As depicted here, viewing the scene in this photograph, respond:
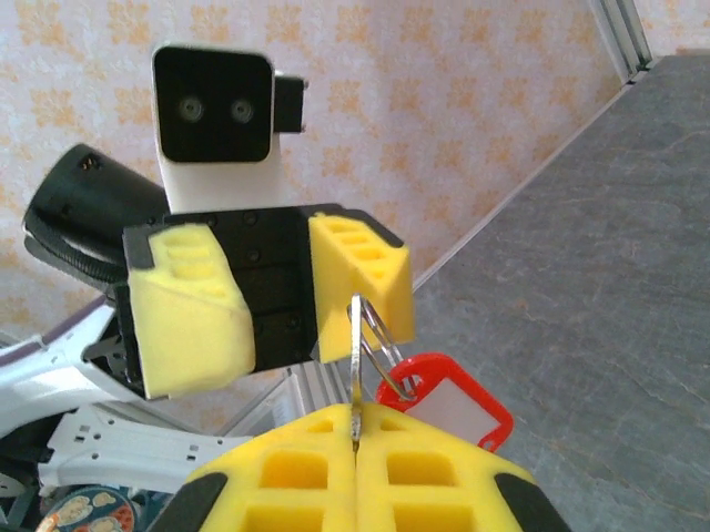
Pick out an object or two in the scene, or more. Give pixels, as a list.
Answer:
- silver key (355, 366)
- red tag (453, 406)
- wire keyring (385, 346)

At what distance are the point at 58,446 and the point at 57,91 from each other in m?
0.415

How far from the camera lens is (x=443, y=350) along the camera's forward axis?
58.6 cm

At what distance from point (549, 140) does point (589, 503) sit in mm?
586

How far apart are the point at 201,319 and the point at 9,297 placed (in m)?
0.697

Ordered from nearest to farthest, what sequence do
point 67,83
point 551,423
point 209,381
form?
point 209,381, point 551,423, point 67,83

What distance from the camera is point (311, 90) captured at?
2.011ft

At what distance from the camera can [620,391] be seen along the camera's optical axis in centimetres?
40.8

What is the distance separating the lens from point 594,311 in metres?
0.475

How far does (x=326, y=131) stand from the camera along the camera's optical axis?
644mm

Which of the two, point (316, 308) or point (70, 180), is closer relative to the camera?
point (316, 308)

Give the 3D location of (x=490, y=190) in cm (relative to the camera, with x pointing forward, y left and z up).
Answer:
(76.4, -23.2, 12.8)

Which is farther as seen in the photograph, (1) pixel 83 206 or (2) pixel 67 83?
(2) pixel 67 83

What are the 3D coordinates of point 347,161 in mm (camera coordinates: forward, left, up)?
(672, 18, 157)

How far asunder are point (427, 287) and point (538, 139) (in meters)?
0.329

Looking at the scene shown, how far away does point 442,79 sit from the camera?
65.8 centimetres

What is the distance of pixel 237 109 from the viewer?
0.544 ft

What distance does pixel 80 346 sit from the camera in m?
0.300
